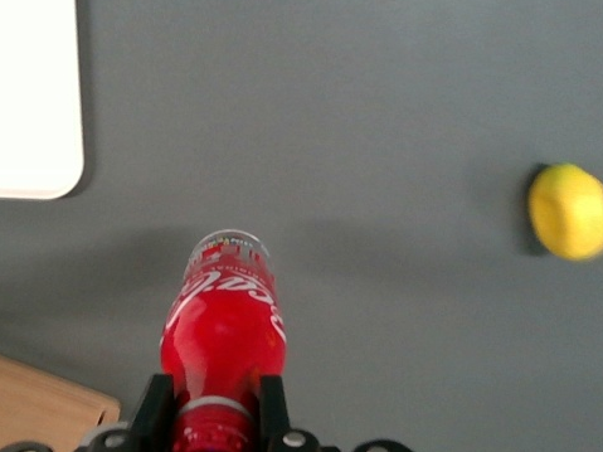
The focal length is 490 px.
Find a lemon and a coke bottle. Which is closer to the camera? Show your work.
Lemon: pixel (568, 200), depth ≈ 39.1 cm
Coke bottle: pixel (224, 339), depth ≈ 16.7 cm
Depths: 16.7 < 39.1
Closer: coke bottle
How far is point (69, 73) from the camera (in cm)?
38.2
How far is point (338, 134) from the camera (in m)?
0.409
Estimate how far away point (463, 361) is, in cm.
49.1
